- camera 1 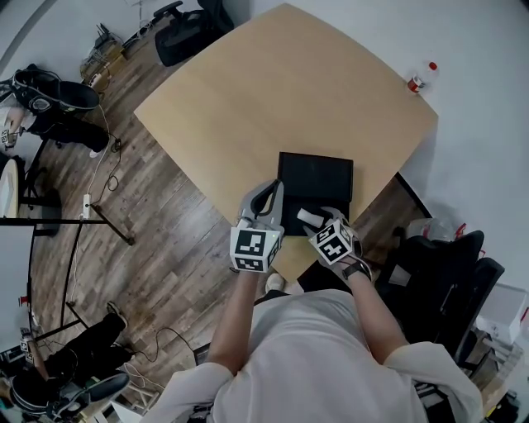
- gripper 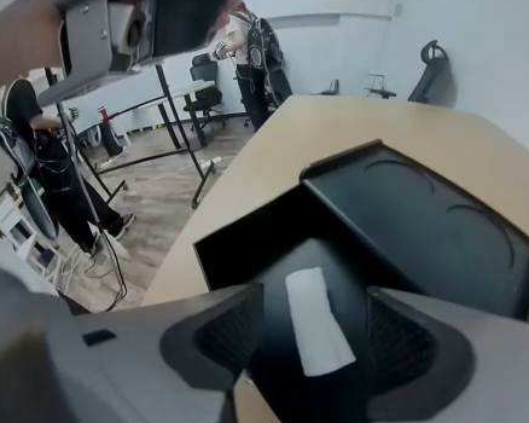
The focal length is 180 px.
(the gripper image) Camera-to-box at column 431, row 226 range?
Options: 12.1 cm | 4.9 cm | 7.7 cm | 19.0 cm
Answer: 12.1 cm
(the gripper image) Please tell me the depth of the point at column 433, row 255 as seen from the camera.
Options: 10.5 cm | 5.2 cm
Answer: 10.5 cm
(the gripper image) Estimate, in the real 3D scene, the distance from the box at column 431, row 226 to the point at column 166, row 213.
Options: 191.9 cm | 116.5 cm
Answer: 191.9 cm
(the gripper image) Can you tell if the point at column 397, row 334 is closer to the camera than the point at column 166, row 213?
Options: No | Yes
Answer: Yes
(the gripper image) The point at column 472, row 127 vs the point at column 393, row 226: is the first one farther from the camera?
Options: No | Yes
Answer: Yes
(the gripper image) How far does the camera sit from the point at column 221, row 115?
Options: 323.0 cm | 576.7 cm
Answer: 323.0 cm
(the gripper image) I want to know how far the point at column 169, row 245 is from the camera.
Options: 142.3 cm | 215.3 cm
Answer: 142.3 cm
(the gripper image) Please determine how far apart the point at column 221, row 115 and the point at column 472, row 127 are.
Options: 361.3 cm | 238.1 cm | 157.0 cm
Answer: 361.3 cm
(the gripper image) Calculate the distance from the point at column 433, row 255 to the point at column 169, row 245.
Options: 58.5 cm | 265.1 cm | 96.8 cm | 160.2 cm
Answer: 160.2 cm
